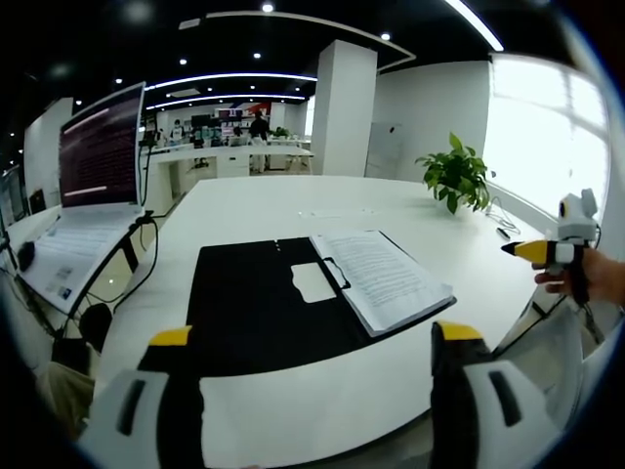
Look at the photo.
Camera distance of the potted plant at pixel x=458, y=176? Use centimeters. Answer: 74.2 cm.
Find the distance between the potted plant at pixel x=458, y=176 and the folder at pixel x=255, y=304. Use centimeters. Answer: 94.4 cm.
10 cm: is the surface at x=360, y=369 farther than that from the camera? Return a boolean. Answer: True
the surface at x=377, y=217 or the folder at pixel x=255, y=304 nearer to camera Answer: The folder at pixel x=255, y=304.
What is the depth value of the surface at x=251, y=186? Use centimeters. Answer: 91.6 cm.
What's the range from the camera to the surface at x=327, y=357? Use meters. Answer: 0.241 m.
